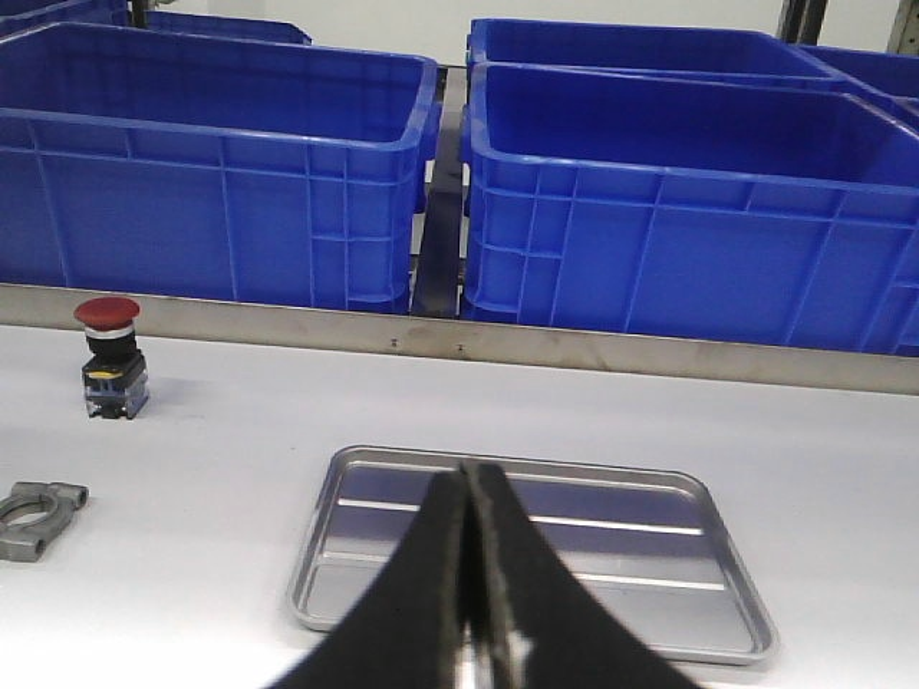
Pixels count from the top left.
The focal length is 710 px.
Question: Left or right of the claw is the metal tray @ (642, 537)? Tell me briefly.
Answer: Right, no doubt.

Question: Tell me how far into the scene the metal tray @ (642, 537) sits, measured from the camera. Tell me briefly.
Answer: Looks like 41.1 cm.

